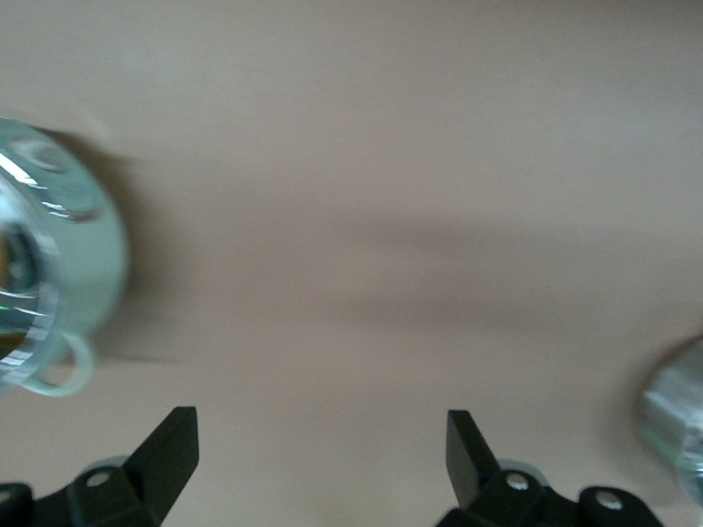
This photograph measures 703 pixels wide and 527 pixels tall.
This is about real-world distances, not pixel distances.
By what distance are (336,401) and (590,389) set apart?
339 mm

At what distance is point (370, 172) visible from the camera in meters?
0.467

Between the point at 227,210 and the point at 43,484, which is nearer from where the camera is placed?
the point at 227,210

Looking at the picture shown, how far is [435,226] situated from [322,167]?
0.145m

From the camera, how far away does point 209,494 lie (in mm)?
575

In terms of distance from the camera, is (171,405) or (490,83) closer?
(490,83)

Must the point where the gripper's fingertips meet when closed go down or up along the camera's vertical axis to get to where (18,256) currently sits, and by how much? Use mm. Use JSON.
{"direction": "up", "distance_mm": 67}

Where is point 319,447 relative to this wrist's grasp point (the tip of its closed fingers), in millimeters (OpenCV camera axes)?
(-36, 183, 400)

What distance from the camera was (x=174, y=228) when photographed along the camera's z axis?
0.472 meters

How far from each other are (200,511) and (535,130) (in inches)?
25.58

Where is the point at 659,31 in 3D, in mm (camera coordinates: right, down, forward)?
(321, -246, 444)

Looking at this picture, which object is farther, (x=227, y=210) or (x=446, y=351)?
(x=446, y=351)

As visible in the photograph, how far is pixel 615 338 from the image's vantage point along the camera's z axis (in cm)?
54.4

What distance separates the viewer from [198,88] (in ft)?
1.420

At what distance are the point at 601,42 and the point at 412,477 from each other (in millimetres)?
577

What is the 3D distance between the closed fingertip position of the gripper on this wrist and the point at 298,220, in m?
0.336

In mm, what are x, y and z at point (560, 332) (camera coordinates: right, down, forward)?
(262, 85, 537)

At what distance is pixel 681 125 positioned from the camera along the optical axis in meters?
0.473

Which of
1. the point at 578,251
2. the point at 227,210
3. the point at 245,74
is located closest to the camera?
the point at 245,74

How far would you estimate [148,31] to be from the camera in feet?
1.362

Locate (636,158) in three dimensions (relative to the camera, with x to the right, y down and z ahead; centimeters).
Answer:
(32.2, -12.2, 48.0)

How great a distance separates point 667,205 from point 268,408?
1.789ft

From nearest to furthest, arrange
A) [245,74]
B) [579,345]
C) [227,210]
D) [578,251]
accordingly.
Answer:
[245,74], [227,210], [578,251], [579,345]

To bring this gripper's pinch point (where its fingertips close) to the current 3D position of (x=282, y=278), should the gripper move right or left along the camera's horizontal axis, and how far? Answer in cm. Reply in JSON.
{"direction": "left", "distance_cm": 7.2}

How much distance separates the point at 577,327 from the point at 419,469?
28.4 centimetres

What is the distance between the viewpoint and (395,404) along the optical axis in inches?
21.75

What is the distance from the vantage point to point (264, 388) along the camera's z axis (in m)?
0.534
